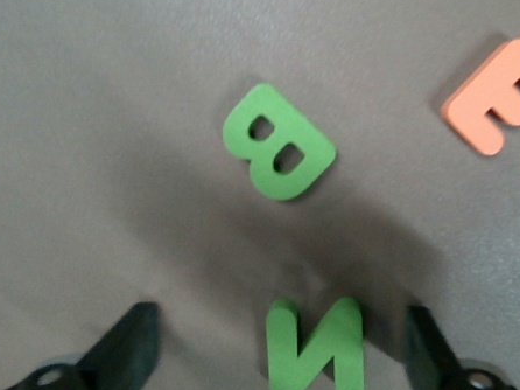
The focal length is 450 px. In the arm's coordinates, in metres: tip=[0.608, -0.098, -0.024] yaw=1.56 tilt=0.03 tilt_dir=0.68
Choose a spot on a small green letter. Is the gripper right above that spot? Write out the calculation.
Small green letter: at (336, 341)
Where the gripper would land: (281, 327)
Offset right in the image: about 0.018 m
Offset up in the image: about 0.008 m (as if seen from straight overhead; perspective puts the point's pixel below the landing spot)
Image right, in the arm's axes = (cos(yaw), sin(yaw)) = (cos(1.56), sin(1.56)) = (0.011, 1.000)
Image up, in the arm's axes = (-sin(yaw), cos(yaw)) = (-1.000, 0.011)
Move = offset right * image right + offset up * image up = 0.018 * (0.011, 1.000) + 0.008 * (-1.000, 0.011) = (-0.008, 0.018) m
Target = tip + move = (0.608, -0.098) + (-0.008, 0.018) = (0.600, -0.080) m
Length of the move = sqrt((-0.008)^2 + 0.018^2) = 0.01970 m
Lined up (within 0.02 m)? 0.01970 < 0.02, so yes
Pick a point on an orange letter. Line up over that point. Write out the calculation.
Orange letter: at (489, 90)
Where the gripper would land: (281, 327)
Offset right in the image: about 0.063 m
Offset up in the image: about 0.084 m
Image right, in the arm's axes = (cos(yaw), sin(yaw)) = (cos(1.56), sin(1.56)) = (0.011, 1.000)
Image up, in the arm's axes = (-sin(yaw), cos(yaw)) = (-1.000, 0.011)
Move = offset right * image right + offset up * image up = 0.063 * (0.011, 1.000) + 0.084 * (-1.000, 0.011) = (-0.083, 0.064) m
Target = tip + move = (0.608, -0.098) + (-0.083, 0.064) = (0.525, -0.034) m
Length of the move = sqrt((-0.083)^2 + 0.064^2) = 0.105 m
Already lined up (within 0.02 m)? 0.105 >= 0.02, so no
